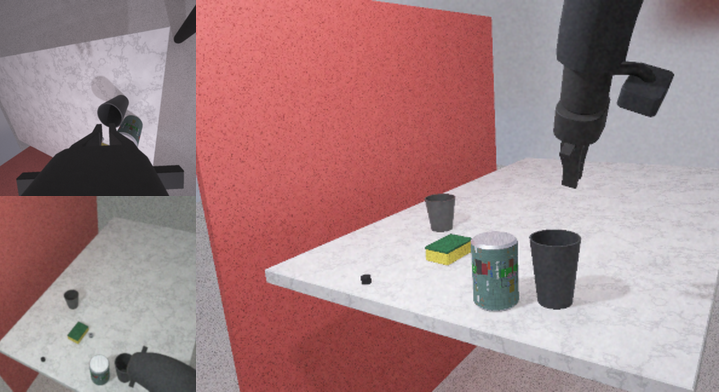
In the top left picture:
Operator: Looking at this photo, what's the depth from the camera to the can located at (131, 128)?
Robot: about 28.3cm
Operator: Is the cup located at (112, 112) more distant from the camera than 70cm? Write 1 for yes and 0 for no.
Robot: 0
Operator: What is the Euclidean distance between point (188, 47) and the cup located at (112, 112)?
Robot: about 96.5cm
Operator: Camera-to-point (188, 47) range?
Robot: about 74.9cm
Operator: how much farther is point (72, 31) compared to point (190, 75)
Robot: about 50.3cm
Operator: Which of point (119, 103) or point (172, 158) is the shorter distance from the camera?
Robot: point (119, 103)
